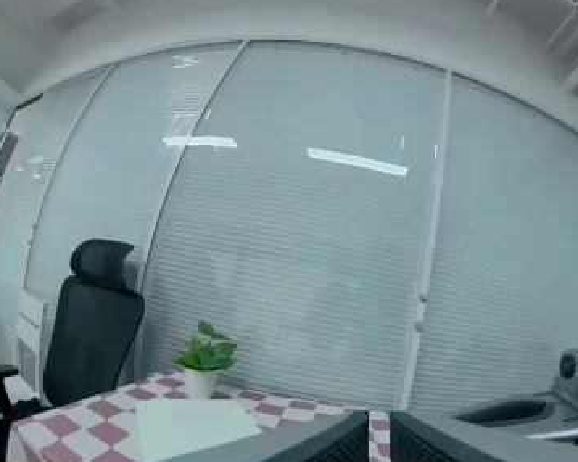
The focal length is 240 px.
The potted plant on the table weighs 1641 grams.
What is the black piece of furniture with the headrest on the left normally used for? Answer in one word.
Sitting
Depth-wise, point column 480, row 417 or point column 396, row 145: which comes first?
point column 480, row 417
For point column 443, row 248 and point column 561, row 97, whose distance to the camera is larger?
point column 561, row 97
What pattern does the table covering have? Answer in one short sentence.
It has a pink and white checkered pattern.
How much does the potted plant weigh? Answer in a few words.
1641 grams
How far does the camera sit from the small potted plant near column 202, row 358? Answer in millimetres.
661 mm
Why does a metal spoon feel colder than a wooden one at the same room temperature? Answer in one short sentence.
Metal conducts heat away from your hand faster than wood does.
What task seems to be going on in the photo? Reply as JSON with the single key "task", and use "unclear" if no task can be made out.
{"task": "unclear"}
